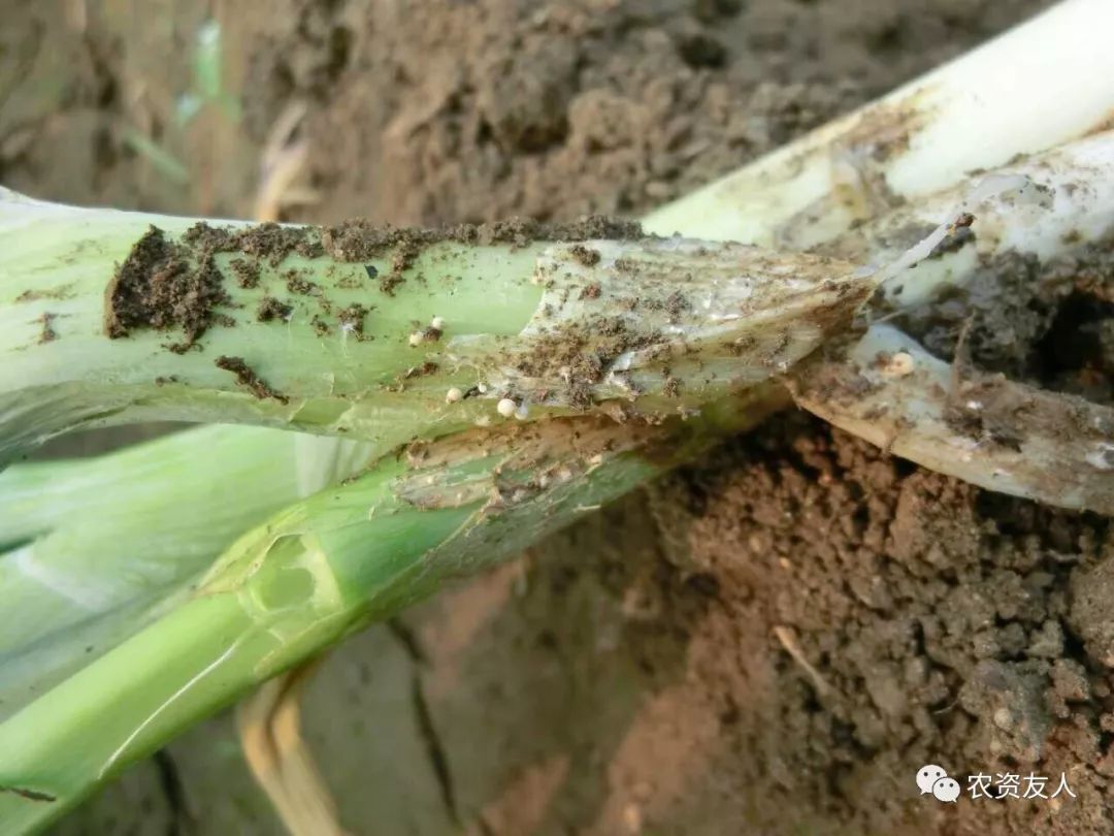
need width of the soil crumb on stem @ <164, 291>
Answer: 1.1 centimetres
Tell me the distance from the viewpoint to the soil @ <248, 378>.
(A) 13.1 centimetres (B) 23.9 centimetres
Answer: (A)
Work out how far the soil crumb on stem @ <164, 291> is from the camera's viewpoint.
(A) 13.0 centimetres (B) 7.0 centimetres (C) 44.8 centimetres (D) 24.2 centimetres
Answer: (A)
